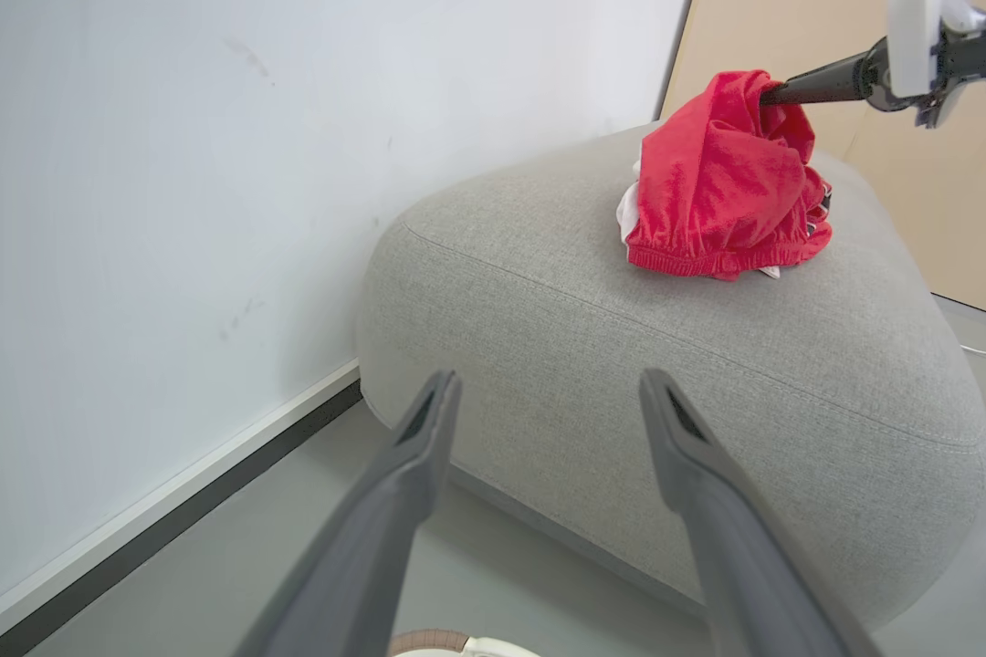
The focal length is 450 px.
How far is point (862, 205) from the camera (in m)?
0.579
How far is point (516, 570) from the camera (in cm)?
50.0
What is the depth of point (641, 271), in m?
0.363
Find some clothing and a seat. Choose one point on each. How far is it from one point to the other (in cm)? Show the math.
Clothing: pixel (725, 182), depth ≈ 32.4 cm
Seat: pixel (593, 365), depth ≈ 34.6 cm
Gap across the image ≈ 16.5 cm
Depth gap = 34.6 - 32.4 = 2.2 cm
Straight-line distance = √(gap across the image² + depth gap²) = √(16.5² + 2.2²) = 16.6 cm
